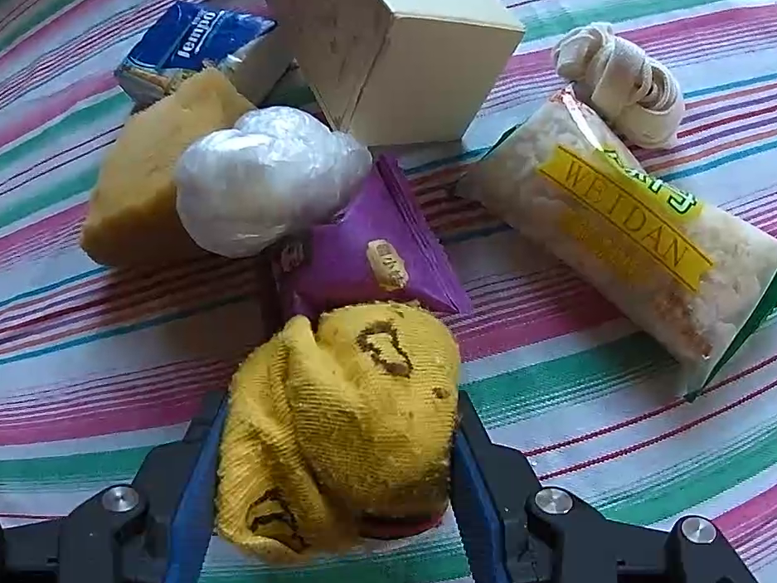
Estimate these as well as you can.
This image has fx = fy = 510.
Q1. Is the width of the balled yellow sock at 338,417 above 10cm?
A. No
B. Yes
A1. A

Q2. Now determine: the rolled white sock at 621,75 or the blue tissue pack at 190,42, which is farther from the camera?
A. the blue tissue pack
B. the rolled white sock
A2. A

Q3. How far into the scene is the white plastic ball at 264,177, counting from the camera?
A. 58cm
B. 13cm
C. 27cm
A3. B

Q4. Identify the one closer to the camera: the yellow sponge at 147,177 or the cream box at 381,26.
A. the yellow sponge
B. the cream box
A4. B

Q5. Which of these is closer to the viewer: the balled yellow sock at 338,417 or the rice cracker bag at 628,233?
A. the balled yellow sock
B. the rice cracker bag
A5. A

